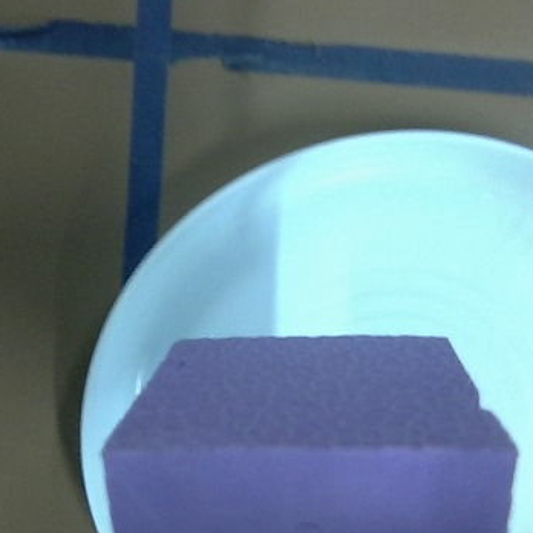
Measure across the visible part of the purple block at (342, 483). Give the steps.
Actual size ~ 6.5 cm
Edges: (106, 483), (512, 483)
Size in the image = 512 - 106 = 406 px
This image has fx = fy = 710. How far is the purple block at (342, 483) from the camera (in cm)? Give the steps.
Distance from the camera = focal length * actual size / size in the image = 710 * 6.5 / 406 = 11.4 cm
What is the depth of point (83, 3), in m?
0.203
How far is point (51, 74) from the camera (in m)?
0.207
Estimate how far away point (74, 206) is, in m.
0.215
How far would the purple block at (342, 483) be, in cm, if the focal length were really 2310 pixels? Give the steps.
Distance from the camera = focal length * actual size / size in the image = 2310 * 6.5 / 406 = 37.0 cm
